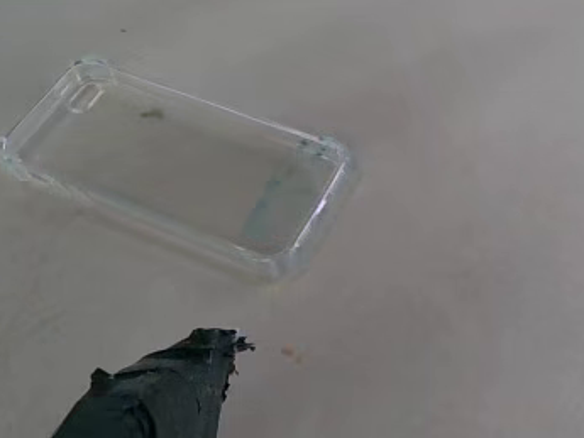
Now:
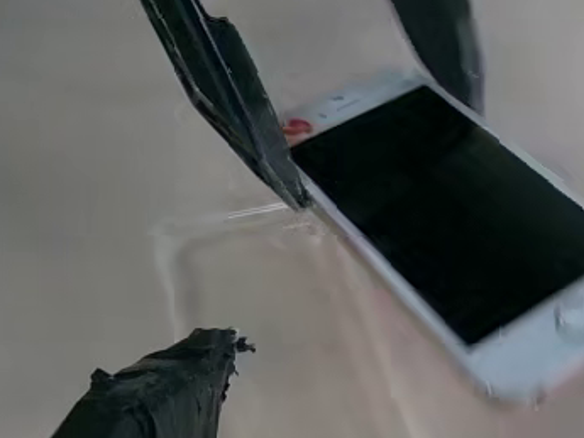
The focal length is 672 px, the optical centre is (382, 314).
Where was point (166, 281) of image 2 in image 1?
out of view
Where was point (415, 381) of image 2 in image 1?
[192, 35]
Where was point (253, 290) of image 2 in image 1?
[57, 21]
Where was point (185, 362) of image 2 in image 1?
on the gripper
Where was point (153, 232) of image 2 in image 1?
out of view
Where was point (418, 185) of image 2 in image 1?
out of view
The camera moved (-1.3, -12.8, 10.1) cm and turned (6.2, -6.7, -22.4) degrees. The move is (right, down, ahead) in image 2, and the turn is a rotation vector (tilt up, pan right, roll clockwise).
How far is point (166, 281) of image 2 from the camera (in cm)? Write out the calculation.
Match in image 1: out of view, so can't triangulate
Depth ≈ 21.7 cm
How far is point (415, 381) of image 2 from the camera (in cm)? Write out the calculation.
Match in image 1: (192, 35)
Lens distortion: small
With the camera's turn undone = (192, 35) rotated by (-6.2, 6.7, 22.4) degrees = (378, 86)
Parallax in y = 86 − 381 = -295 px
Pixels from centre = 86 − 314 = -228 px
Depth = (focal length × move down − pixels from centre × move ahead) ÷ parallax = (672 × (-12.8) − (-228) × 10.1) ÷ (-295) = (-8601.6 − (-2302.8)) ÷ (-295) = -6298.8 ÷ (-295) = 21.4 cm
